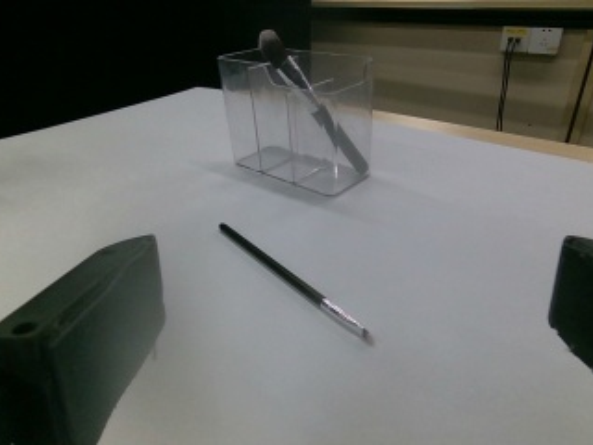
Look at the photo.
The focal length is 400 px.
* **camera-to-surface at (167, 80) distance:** 103.8 cm
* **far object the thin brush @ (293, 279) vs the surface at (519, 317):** The thin brush @ (293, 279)
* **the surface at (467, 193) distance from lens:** 31.8 cm
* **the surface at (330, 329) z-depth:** 20.9 cm
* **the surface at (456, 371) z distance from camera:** 18.0 cm
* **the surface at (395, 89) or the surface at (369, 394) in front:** The surface at (369, 394)
